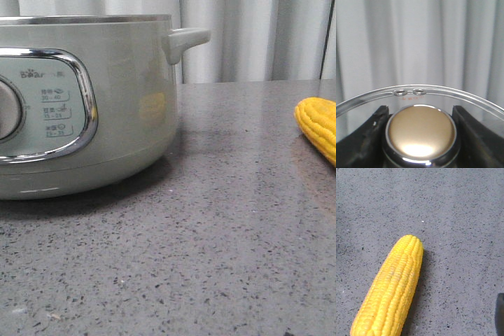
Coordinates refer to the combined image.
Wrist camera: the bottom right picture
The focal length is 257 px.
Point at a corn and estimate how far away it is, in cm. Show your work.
Position in the image: (390, 291)
Edges: (370, 288), (411, 303)
Span in the image = sqrt((411 - 370)**2 + (303 - 288)**2) = 44 px
Physical span ~ 4.8 cm
Distance from the camera = focal length * physical span / span in the image = 257 * 4.8 / 44 = 28.0 cm
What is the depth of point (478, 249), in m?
0.377
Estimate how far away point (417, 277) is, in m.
0.310
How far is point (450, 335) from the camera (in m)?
0.286
